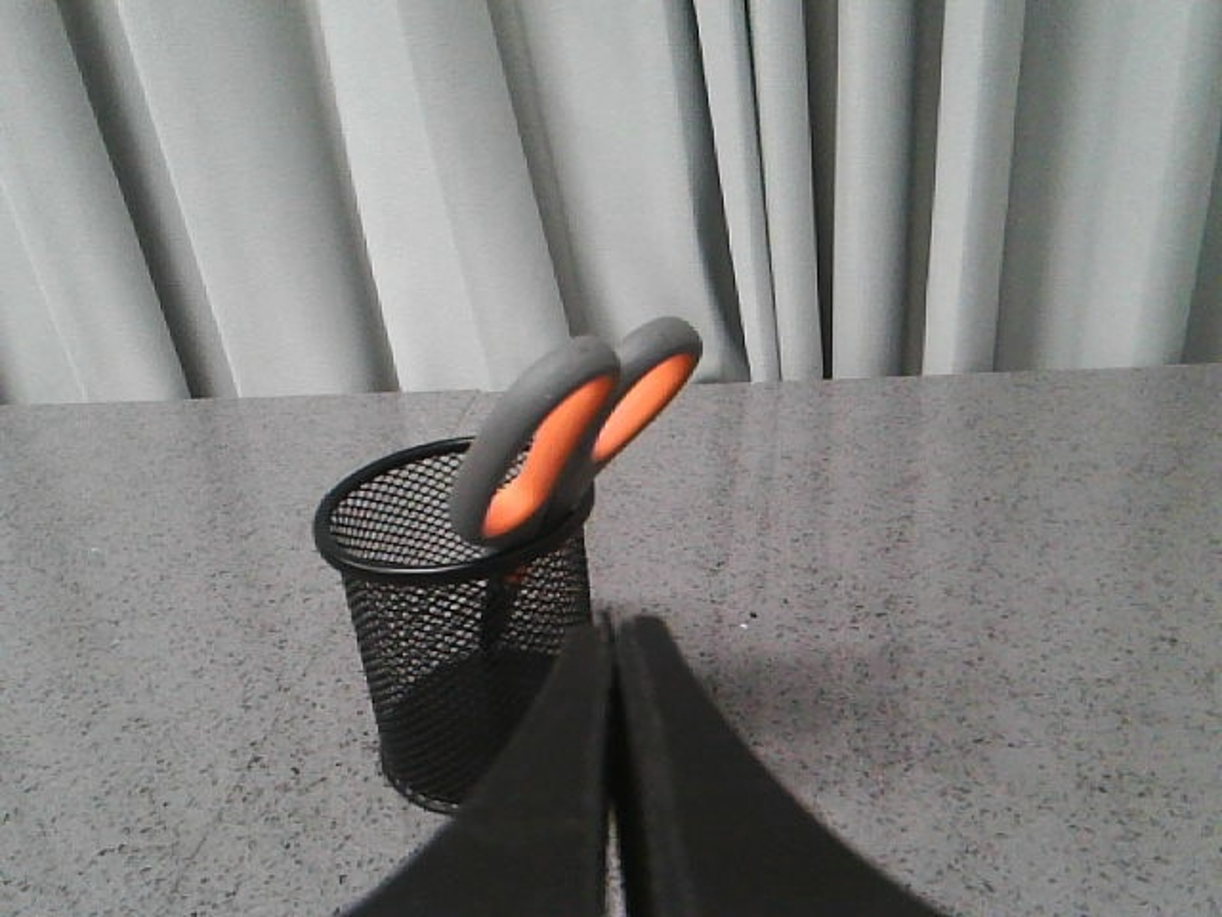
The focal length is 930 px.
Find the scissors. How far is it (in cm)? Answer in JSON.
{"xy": [583, 402], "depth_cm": 22.0}
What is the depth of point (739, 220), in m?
0.589
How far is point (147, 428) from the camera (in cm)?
61.8
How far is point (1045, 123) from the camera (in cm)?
57.3
